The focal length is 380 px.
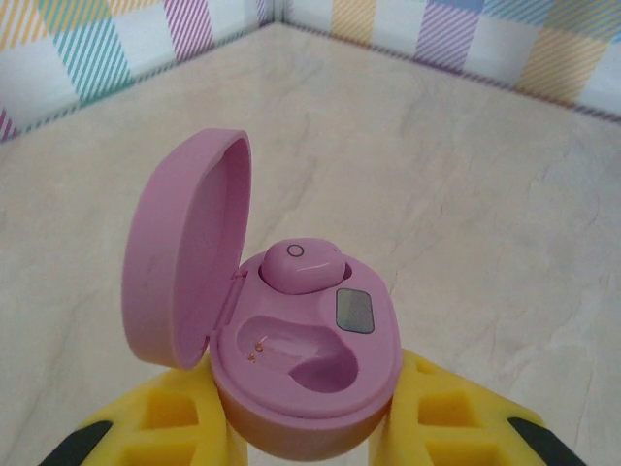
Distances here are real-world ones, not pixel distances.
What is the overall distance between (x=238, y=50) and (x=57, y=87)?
0.921 ft

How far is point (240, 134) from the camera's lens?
0.278 feet

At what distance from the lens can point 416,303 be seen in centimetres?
30.7

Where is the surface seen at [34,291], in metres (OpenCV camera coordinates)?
(-0.219, 0.046, 0.305)

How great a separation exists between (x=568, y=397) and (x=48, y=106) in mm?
632

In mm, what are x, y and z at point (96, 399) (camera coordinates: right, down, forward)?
(-138, 109, 249)

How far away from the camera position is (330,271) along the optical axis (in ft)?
0.306

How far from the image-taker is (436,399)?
6.9 centimetres

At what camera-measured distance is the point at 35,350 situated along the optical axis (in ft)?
0.888

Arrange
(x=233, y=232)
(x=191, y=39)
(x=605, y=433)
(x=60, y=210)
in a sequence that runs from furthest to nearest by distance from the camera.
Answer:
(x=191, y=39), (x=60, y=210), (x=605, y=433), (x=233, y=232)

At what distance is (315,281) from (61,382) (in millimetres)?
252

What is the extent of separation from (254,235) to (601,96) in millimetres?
551

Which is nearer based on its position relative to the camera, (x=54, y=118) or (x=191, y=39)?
(x=54, y=118)

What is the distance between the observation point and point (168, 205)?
0.201ft

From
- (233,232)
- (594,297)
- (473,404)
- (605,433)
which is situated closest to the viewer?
(473,404)

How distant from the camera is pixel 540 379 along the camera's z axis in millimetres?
266

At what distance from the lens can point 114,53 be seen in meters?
0.536

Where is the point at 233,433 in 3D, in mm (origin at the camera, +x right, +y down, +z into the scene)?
(-13, 36, 69)

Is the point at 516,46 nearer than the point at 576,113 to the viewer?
No

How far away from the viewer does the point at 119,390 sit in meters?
0.253

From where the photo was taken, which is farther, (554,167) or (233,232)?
(554,167)

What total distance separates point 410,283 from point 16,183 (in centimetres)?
40.8
